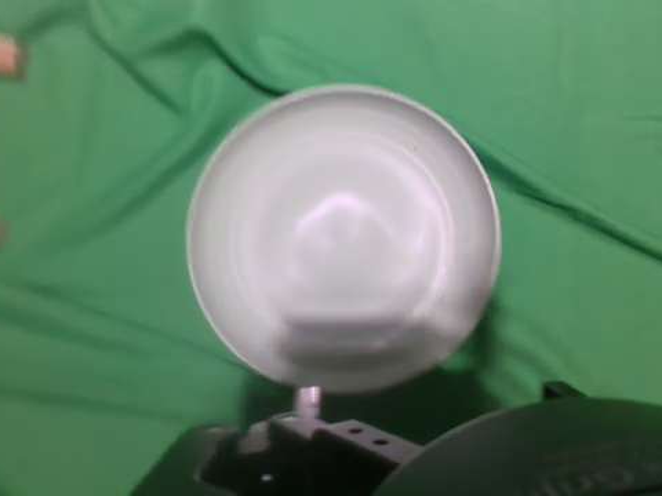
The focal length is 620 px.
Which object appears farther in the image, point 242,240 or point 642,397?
point 642,397

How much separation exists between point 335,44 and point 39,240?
0.234 metres

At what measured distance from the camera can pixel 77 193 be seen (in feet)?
1.342

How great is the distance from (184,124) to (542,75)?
0.789 ft

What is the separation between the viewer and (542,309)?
0.430 metres

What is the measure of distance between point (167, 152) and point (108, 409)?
0.177 meters

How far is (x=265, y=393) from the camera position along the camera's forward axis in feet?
1.388

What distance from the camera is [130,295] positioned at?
0.414m

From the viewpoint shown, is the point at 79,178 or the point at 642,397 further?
the point at 642,397

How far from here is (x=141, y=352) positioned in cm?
41.7

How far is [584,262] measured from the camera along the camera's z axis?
0.429m

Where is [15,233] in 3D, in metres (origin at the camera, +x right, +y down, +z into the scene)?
(-0.207, -0.009, 0.408)

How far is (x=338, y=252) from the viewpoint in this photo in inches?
16.34

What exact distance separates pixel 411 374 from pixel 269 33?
239mm

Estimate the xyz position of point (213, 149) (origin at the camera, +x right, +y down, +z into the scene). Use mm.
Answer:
(-78, -65, 410)

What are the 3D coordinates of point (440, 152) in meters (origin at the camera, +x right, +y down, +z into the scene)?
(0.071, -0.062, 0.407)

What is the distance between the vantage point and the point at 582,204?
1.398 feet

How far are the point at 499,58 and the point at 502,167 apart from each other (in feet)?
0.237

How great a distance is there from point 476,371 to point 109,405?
0.250 metres

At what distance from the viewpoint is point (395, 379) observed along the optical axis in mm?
404

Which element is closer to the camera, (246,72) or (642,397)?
(246,72)
